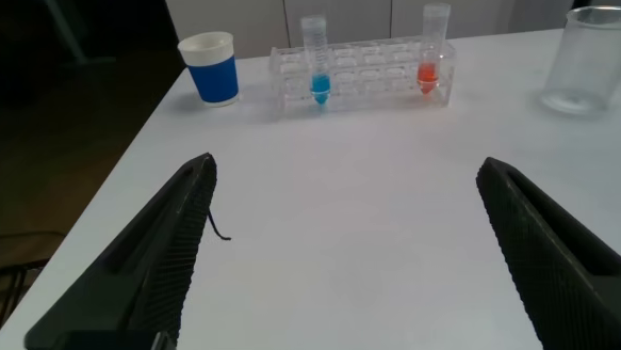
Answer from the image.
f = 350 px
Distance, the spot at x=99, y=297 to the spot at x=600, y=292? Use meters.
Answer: Estimated: 0.098 meters.
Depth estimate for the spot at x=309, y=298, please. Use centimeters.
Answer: I'd estimate 26.9 centimeters.
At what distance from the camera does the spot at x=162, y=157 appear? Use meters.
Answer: Depth: 0.438 meters.
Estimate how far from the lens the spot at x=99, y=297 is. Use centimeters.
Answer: Somewhere near 7.0 centimeters.
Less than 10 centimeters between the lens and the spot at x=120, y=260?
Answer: yep
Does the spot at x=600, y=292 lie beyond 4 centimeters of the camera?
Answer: yep
